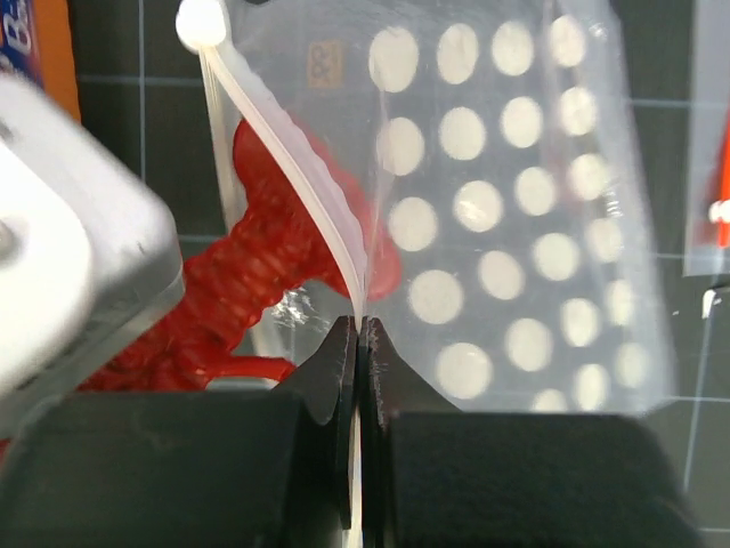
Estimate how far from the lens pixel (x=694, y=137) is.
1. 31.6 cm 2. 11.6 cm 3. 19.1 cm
1.
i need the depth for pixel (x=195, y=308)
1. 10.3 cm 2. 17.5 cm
2.
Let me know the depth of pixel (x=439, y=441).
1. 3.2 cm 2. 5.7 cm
1.
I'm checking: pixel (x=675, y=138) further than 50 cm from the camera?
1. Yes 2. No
2.
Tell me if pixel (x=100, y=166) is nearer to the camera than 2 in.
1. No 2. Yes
1.
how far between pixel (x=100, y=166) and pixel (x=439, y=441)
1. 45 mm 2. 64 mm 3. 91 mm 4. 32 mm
2.
